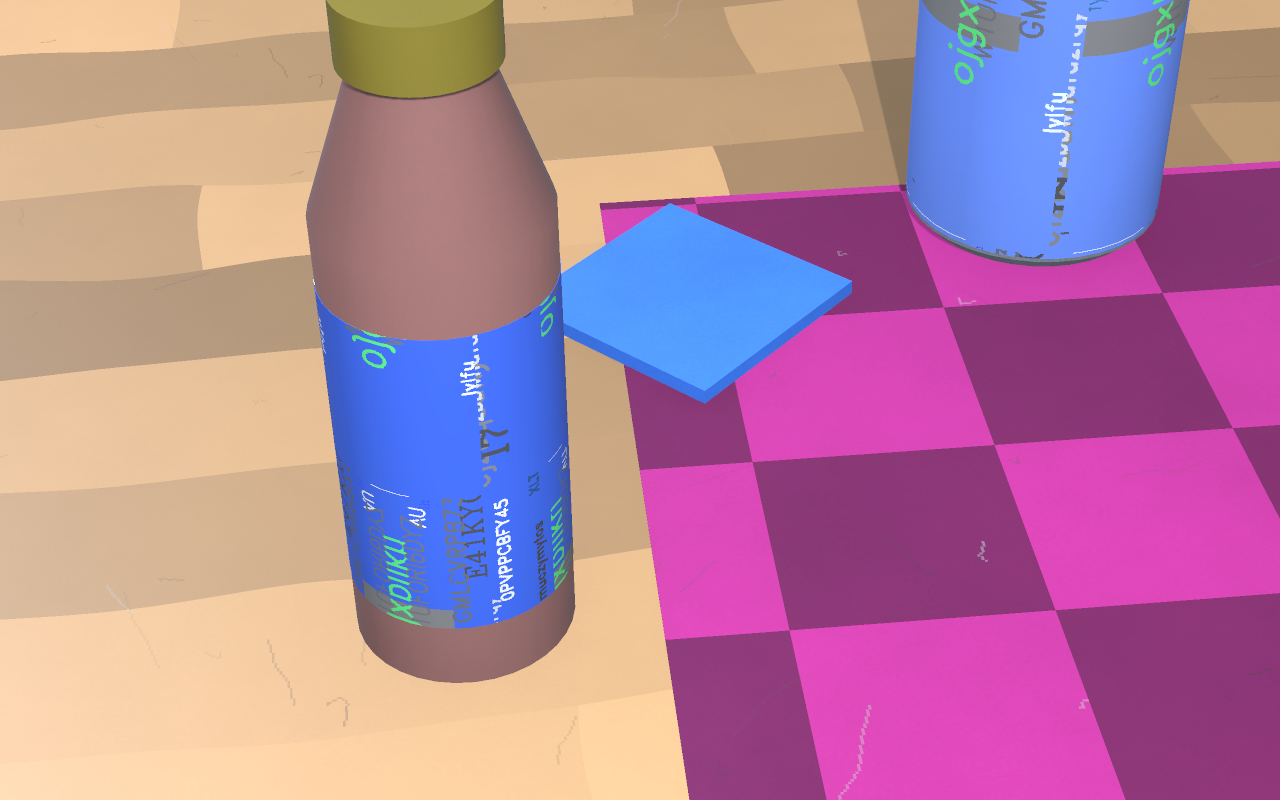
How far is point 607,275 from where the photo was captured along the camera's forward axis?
21.16 inches

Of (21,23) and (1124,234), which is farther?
(21,23)

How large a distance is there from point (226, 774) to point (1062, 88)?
25.4 cm

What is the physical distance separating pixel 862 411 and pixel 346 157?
0.562 ft

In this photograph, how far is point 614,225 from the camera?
22.17 inches

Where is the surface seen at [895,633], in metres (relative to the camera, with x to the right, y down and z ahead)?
(0.053, 0.048, 0.437)

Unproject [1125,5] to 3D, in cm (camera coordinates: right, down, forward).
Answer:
(11.4, -9.3, 49.8)

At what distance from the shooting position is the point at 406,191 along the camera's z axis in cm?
36.4

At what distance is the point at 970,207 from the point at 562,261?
105 mm

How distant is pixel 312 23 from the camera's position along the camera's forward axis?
25.98 inches

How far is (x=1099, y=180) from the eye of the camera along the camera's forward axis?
0.526 meters

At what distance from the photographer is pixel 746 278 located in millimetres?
535

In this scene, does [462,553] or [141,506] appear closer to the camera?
[462,553]

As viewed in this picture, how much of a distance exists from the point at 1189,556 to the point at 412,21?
21.0 cm

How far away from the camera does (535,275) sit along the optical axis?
380mm

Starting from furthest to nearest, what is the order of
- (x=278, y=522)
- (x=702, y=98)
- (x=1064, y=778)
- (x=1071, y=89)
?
(x=702, y=98)
(x=1071, y=89)
(x=278, y=522)
(x=1064, y=778)

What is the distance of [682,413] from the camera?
497 mm
